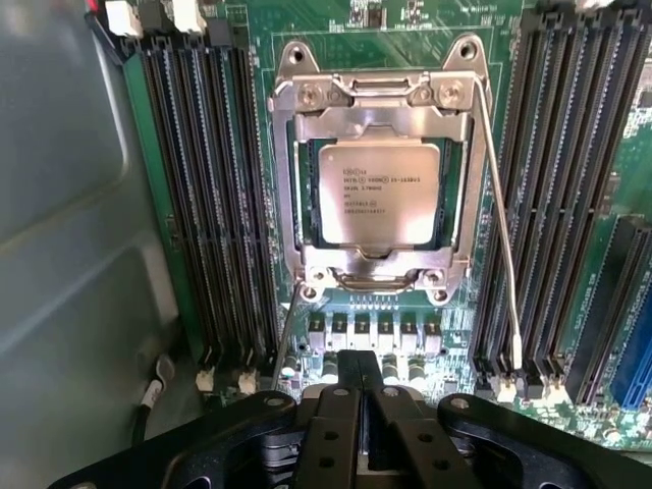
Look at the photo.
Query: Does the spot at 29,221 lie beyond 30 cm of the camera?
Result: No
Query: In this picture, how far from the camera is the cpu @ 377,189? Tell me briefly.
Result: It's 14.5 cm away.
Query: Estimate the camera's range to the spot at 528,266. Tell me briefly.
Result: Depth: 15.8 cm.
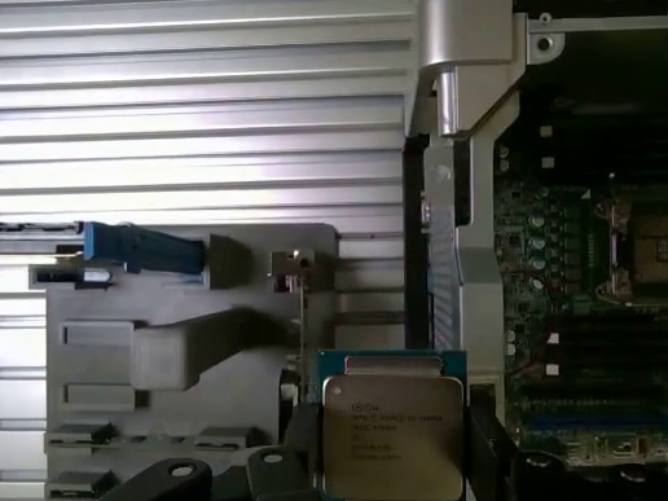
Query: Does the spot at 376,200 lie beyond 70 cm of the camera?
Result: No
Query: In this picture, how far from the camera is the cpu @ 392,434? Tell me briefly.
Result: It's 13.5 cm away.
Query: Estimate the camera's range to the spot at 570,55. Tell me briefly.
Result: Depth: 23.1 cm.
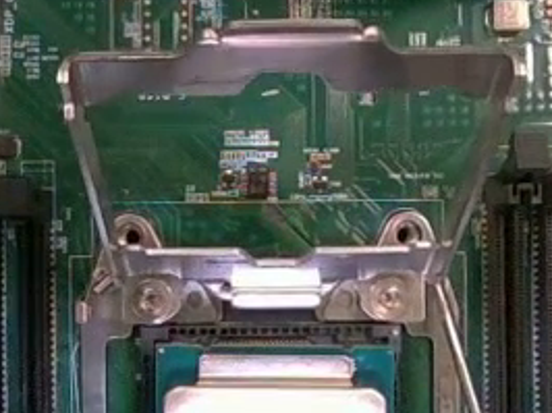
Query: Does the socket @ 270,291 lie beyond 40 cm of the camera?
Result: No
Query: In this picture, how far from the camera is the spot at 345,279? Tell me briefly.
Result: It's 16.2 cm away.
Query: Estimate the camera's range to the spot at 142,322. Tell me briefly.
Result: Depth: 15.9 cm.
